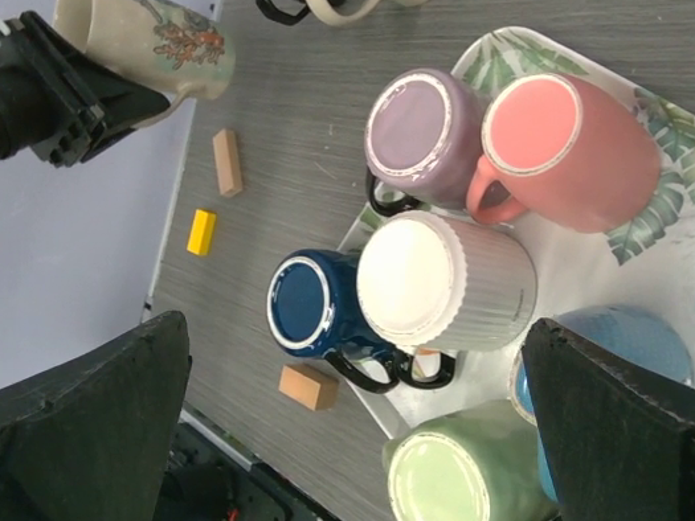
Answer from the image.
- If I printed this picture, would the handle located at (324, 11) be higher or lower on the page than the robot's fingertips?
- Higher.
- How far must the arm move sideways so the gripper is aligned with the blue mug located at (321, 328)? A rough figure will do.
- Left: 3 cm.
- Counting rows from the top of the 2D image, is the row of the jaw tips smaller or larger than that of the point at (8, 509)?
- Smaller.
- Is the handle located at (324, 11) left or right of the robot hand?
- Left.
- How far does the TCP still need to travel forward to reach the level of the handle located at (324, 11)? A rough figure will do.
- 33 cm.
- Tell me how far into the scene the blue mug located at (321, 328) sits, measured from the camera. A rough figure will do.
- 41 cm.
